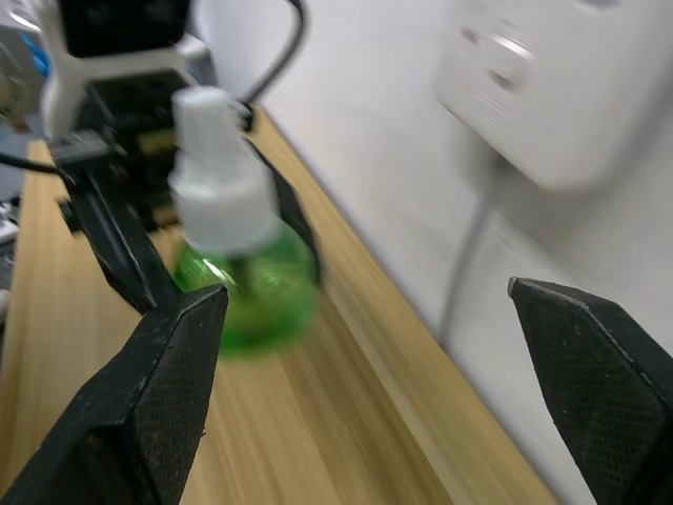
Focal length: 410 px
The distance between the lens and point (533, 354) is 94 mm.
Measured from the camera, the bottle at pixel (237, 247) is 117 mm away.
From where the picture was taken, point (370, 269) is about 336 mm away.
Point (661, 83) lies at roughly 123 mm from the camera.
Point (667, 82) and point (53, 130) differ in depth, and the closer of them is point (667, 82).
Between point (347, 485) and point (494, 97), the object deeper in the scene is point (347, 485).
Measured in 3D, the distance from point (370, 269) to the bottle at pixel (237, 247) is 227 mm.
